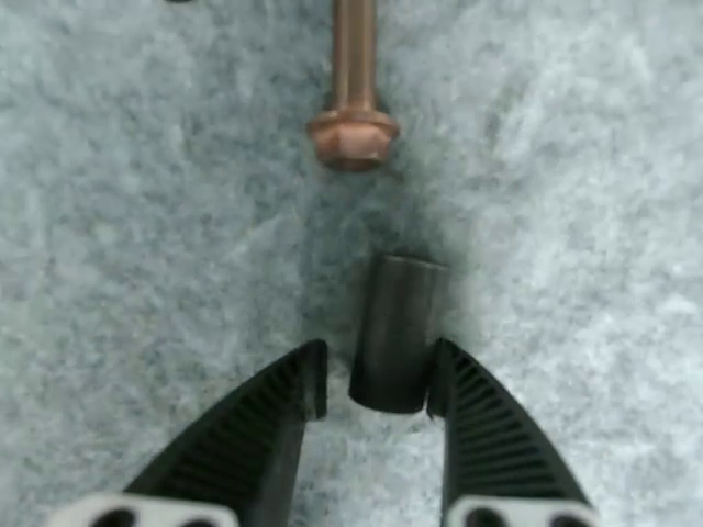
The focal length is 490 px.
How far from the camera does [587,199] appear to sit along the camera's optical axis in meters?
0.118

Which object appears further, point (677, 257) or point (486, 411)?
point (677, 257)

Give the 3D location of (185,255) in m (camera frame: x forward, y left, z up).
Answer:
(0.115, 0.042, 0.002)

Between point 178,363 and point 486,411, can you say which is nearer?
point 486,411

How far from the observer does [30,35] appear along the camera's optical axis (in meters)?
0.108

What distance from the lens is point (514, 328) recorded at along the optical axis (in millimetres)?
121

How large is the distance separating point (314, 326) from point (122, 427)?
51mm

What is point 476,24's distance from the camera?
113mm

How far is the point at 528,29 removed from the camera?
4.46 inches

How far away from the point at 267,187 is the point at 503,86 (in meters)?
0.059

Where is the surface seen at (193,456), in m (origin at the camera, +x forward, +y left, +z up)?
(0.085, 0.029, -0.033)

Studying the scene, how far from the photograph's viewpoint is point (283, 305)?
0.117 m

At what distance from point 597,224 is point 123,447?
125mm

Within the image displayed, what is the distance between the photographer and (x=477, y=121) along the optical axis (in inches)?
4.53

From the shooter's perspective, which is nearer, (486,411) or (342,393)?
(486,411)

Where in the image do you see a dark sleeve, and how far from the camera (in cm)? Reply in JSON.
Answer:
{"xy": [399, 323], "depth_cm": 11.0}

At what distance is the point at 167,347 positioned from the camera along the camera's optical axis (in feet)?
0.384

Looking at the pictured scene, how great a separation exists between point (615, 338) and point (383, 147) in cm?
7.4
